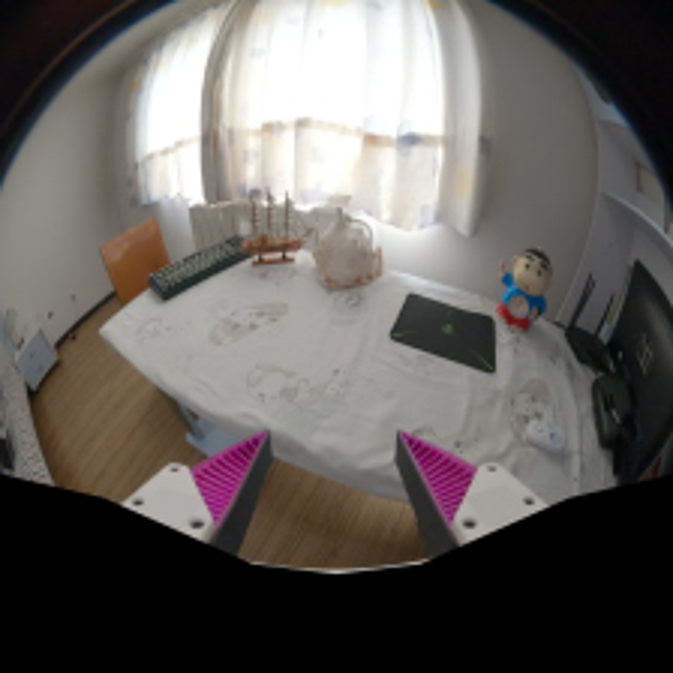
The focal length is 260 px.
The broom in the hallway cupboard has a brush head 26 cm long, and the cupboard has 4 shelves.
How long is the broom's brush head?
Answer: 26 cm
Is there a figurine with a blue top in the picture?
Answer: Yes, there is
What's the as-the-crow-flies distance from the spot at pixel [136, 374] to the worktop at [316, 377]? Answer in a sentence.
Answer: I'd say 155.6 cm.
I need to know: is the worktop at [316, 377] nearer the camera than the spot at pixel [301, 467] is?
Answer: nope
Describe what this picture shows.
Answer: A gripper with magenta-ribbed fingers faces a table with a pale patterned cloth, holding a keyboard and several ornaments, in front of curtained windows.
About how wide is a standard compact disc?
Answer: A standard compact disc is 12 centimetres across.
How far away from the viewer does the spot at pixel [256, 515] sit? Tell me briefly.
Answer: 88.7 cm, roughly.
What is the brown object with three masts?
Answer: A model sailing ship
